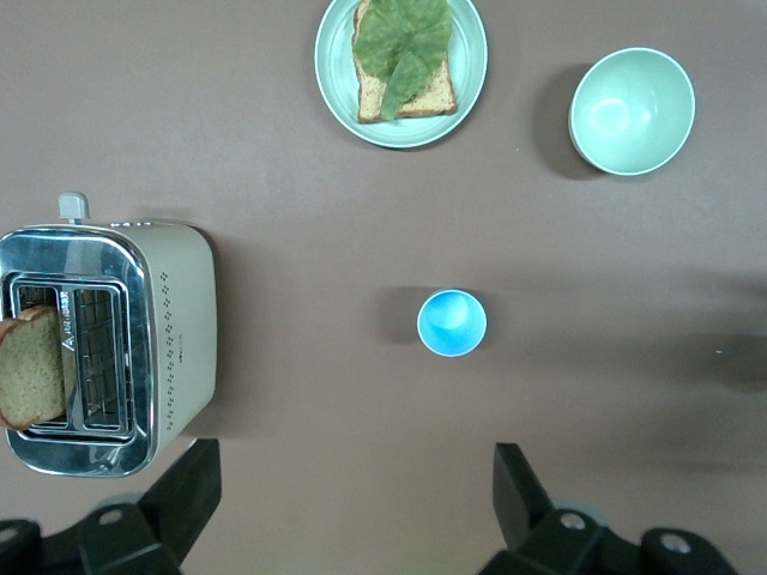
Operator: Taking the blue cup at pixel 451,318 as the reference point, is the toaster at pixel 128,284 to the right or to the left in the picture?
Robot: Left.
Operator: Is the blue cup at pixel 451,318 under 20 cm wide?
Robot: Yes.
